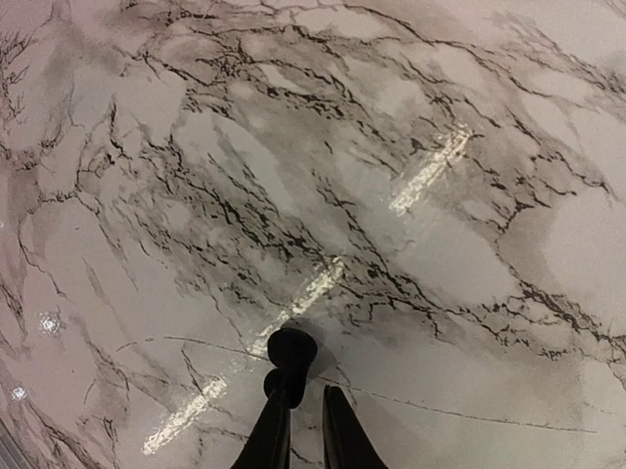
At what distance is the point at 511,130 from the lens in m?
0.10

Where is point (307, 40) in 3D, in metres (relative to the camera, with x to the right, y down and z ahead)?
(0.001, -0.072, 0.112)

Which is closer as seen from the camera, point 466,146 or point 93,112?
point 466,146

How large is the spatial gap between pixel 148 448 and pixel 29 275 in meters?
0.11

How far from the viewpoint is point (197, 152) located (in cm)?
12.0

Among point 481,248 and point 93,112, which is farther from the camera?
point 93,112

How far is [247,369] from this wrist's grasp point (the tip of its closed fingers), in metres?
0.03

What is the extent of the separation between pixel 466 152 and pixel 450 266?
3.8 centimetres

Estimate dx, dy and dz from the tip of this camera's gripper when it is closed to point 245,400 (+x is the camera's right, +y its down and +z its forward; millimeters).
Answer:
(-24, 12, 22)

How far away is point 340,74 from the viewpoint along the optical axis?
110 millimetres

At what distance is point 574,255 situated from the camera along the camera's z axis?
0.09 metres

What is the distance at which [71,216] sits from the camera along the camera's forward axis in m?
0.13

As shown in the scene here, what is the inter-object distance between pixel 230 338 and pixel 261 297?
20 millimetres

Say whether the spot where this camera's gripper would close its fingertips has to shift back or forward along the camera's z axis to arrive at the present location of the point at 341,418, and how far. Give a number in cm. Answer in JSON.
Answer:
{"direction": "back", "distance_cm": 2.0}

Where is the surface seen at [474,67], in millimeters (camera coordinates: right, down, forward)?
(61, -59, 100)

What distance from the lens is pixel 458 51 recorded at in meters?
0.10

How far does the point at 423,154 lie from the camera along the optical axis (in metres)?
0.10

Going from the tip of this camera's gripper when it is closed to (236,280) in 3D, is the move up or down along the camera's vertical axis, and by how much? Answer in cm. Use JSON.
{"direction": "up", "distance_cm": 3.5}

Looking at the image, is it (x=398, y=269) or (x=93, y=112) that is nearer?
(x=398, y=269)

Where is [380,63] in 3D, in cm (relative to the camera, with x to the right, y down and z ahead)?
(2.7, -6.0, 10.7)

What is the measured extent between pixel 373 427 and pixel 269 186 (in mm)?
94

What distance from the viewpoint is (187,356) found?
12.1cm

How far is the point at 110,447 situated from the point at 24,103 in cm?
20.5

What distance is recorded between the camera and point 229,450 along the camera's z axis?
0.385 feet

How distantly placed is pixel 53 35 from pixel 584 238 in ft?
0.95
